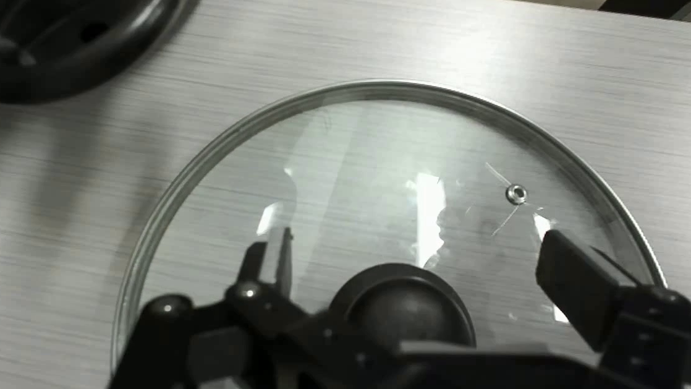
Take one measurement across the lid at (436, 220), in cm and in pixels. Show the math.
True size ≈ 23.4 cm
Opposite edges: (147, 223), (631, 218)
Apparent size = √((631 - 147)² + (223 - 218)²) = 484 px
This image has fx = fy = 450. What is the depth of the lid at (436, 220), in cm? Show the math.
Depth = focal length · true size / apparent size = 450 · 23.4 / 484 = 21.8 cm
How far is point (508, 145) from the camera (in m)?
0.236
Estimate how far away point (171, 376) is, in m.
0.085
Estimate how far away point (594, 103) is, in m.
0.242
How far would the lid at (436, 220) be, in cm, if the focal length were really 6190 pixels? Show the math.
Depth = focal length · true size / apparent size = 6190 · 23.4 / 484 = 299.3 cm
